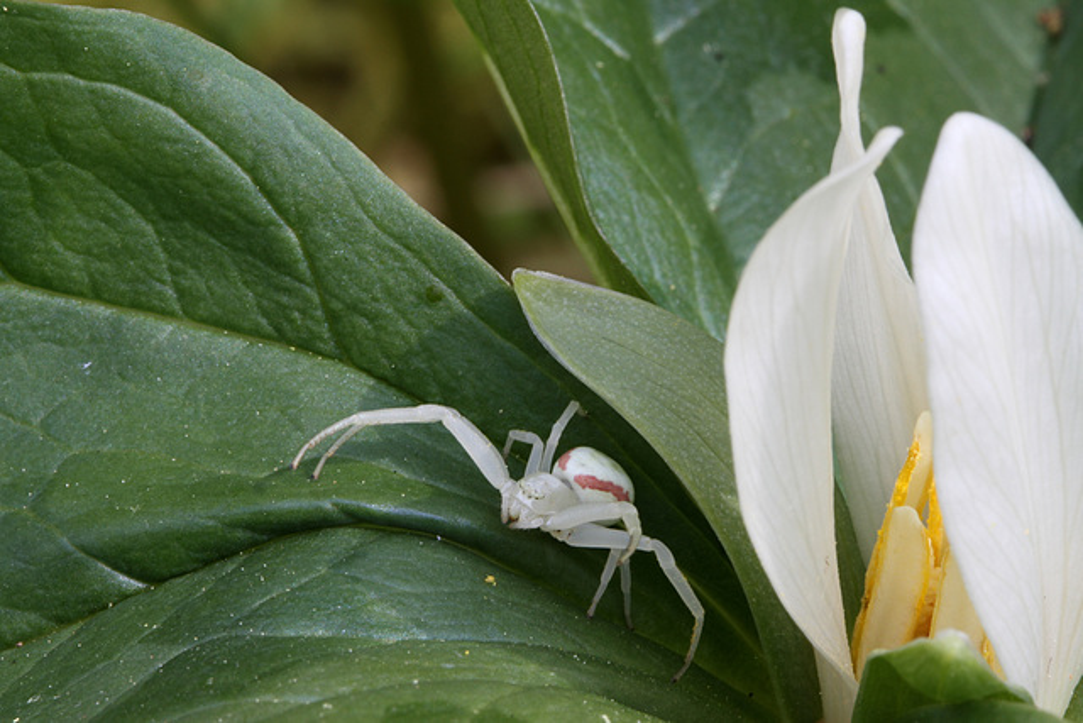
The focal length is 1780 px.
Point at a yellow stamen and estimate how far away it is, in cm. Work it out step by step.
Pixel: (912, 568)
Edges: (906, 642), (926, 412)
Size in the image = sqrt((926 - 906)**2 + (642 - 412)**2) = 231 px
Actual size ~ 1.3 cm
Distance = focal length * actual size / size in the image = 1780 * 1.3 / 231 = 10.0 cm
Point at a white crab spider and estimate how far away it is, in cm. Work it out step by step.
Pixel: (547, 496)
Edges: (361, 412), (703, 608)
Size in the image = sqrt((703 - 361)**2 + (608 - 412)**2) = 394 px
Actual size ~ 2.5 cm
Distance = focal length * actual size / size in the image = 1780 * 2.5 / 394 = 11.3 cm
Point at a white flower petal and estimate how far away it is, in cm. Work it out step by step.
Pixel: (792, 398)
Edges: (802, 195), (808, 637)
Size in the image = sqrt((808 - 802)**2 + (637 - 195)**2) = 442 px
Actual size ~ 2.3 cm
Distance = focal length * actual size / size in the image = 1780 * 2.3 / 442 = 9.3 cm
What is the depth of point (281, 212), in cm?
11.2
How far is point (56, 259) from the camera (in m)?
0.112
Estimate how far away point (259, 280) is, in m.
0.113
